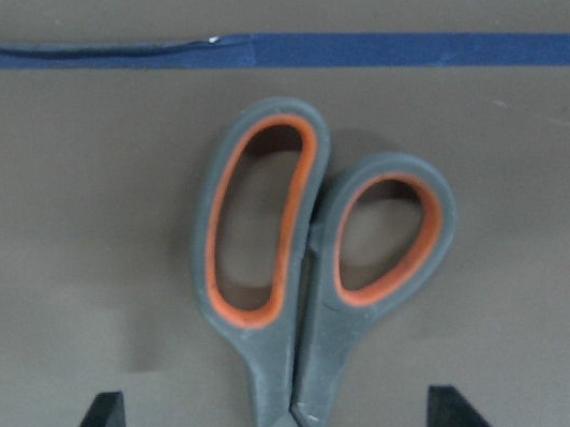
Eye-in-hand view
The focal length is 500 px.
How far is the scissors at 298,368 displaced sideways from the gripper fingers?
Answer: right: 8 millimeters
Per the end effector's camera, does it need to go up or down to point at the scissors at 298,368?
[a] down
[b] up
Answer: [b] up
